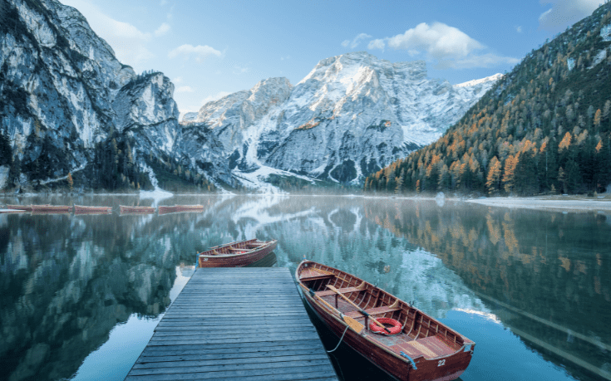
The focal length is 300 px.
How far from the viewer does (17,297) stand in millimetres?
18395

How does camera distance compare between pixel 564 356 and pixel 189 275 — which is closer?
pixel 564 356

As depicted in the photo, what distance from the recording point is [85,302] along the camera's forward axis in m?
18.3

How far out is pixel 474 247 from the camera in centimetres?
3383

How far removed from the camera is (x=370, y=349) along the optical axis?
11.0 m

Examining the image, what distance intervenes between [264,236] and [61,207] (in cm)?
6400

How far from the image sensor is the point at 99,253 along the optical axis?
3077 cm

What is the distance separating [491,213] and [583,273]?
5335 centimetres

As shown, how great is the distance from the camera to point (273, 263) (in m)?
28.7

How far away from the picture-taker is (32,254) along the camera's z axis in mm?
29241

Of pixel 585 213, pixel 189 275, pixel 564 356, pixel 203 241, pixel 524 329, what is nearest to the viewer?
pixel 564 356

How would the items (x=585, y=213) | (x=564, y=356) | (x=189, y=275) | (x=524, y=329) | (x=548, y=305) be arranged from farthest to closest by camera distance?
(x=585, y=213) > (x=189, y=275) > (x=548, y=305) > (x=524, y=329) > (x=564, y=356)

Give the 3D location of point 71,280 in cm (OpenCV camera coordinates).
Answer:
(-1698, 662, 2189)

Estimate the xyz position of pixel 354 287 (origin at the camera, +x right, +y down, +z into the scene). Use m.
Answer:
(2.66, 5.31, 16.31)

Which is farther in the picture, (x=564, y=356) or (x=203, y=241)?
(x=203, y=241)

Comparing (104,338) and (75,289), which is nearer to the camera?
(104,338)

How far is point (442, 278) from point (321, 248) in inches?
578

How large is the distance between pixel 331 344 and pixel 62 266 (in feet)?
80.9

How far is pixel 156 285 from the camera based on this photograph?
71.2 feet

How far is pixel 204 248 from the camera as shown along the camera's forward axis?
34485 millimetres

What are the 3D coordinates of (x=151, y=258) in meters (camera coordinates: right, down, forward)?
(-15.09, 6.74, 29.50)

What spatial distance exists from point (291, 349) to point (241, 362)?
5.90ft

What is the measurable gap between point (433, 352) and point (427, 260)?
2022 cm
